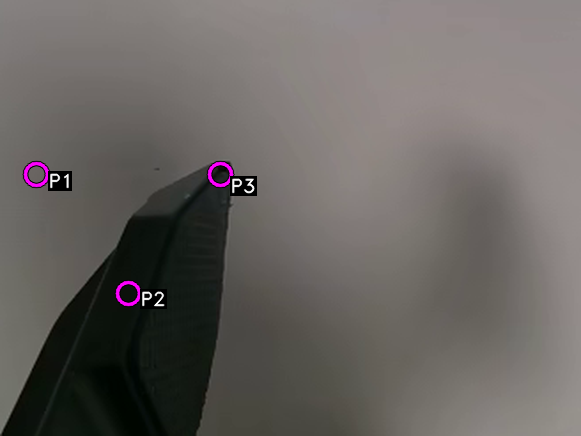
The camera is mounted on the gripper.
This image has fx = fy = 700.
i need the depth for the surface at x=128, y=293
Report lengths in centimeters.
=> I'd estimate 9.3 cm.
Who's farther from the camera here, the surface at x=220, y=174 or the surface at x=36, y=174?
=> The surface at x=36, y=174 is further away.
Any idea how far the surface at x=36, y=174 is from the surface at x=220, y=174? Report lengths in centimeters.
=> My estimate is 7.5 cm.
